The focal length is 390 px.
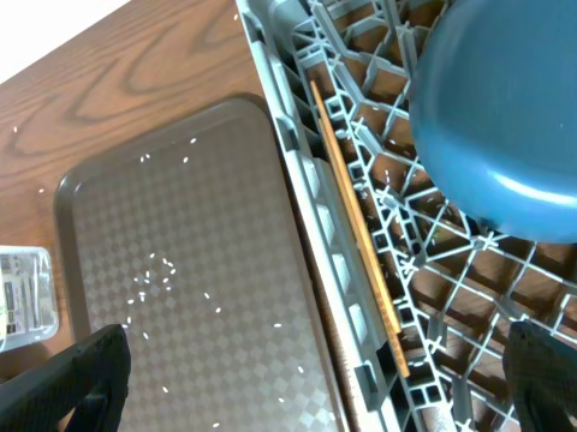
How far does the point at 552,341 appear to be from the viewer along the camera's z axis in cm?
7.5

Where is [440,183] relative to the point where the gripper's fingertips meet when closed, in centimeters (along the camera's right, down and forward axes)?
(10.0, -5.8, 17.3)

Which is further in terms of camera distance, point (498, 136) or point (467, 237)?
point (467, 237)

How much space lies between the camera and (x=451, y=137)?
0.794 ft

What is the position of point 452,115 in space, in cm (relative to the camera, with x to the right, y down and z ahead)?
(10.5, -6.4, 24.1)

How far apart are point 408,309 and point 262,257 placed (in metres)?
0.150

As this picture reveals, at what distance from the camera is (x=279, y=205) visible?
39.4 centimetres

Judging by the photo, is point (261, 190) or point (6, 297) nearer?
point (261, 190)

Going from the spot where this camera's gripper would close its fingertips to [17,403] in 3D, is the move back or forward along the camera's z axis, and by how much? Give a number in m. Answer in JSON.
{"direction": "back", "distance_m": 0.032}

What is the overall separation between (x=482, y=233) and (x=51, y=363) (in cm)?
31.0

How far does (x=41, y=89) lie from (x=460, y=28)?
0.538 m

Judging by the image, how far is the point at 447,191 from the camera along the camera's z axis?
0.874ft

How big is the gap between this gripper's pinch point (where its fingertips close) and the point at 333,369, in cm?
28.8

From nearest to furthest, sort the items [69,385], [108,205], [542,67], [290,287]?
[69,385] → [542,67] → [290,287] → [108,205]

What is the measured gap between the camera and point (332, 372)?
359 millimetres

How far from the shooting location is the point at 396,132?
353 millimetres

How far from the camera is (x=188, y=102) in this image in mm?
451

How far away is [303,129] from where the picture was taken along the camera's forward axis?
33.1cm

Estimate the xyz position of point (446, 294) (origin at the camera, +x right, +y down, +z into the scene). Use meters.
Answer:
(0.137, 0.068, 0.326)

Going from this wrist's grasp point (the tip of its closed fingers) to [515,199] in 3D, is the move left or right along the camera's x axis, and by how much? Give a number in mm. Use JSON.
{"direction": "right", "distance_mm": 131}

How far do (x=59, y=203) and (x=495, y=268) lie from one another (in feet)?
1.630

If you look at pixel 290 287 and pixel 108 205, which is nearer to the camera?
pixel 290 287

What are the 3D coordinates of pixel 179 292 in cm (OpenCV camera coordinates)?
(-11.6, 8.2, 43.2)

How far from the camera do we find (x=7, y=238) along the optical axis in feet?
1.796

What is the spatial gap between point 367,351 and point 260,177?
206mm

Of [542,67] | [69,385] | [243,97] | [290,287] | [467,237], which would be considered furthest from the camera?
[243,97]

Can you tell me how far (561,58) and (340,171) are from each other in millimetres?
182
